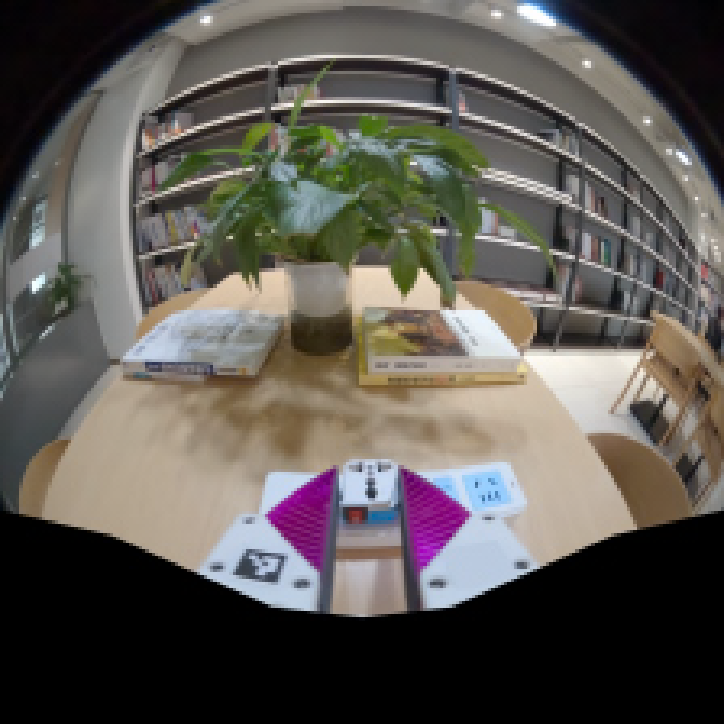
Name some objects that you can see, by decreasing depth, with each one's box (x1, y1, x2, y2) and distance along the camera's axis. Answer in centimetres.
1. book: [478, 207, 498, 236]; 156.3 cm
2. wooden chair: [136, 288, 207, 339]; 70.6 cm
3. wooden chair: [456, 281, 537, 352]; 70.5 cm
4. book: [120, 310, 284, 378]; 36.4 cm
5. book: [362, 307, 520, 372]; 36.1 cm
6. book: [356, 320, 527, 388]; 33.3 cm
7. white power strip: [259, 462, 527, 549]; 18.1 cm

